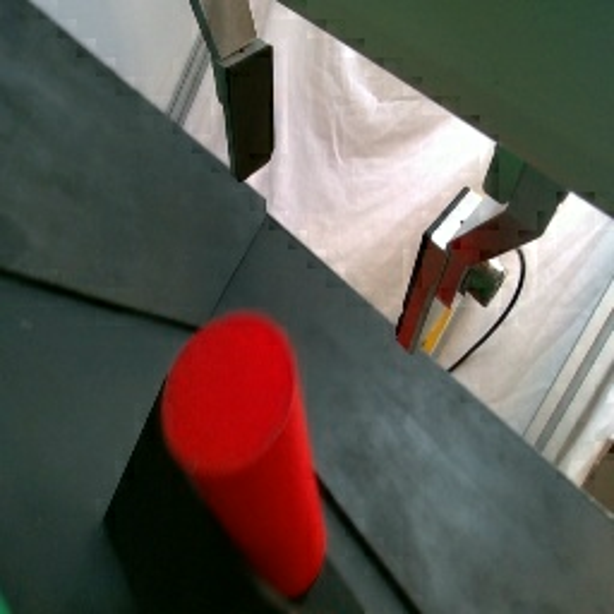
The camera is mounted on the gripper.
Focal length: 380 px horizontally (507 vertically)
The 3D distance between the spot at pixel (37, 353) and the spot at pixel (413, 253) comes to 20.7 inches.
The 3D distance between the spot at pixel (346, 531) and the spot at pixel (576, 509) comes to 9.2 inches.
The 3D distance between the spot at pixel (286, 476) and the spot at pixel (332, 80) comes to 29.8 inches.
The z-distance from the camera to the spot at pixel (413, 253) is 24.5 inches.
In camera coordinates, the spot at pixel (332, 80) has a depth of 30.6 inches.
The spot at pixel (37, 353) appears at a camera distance of 10.9 inches.
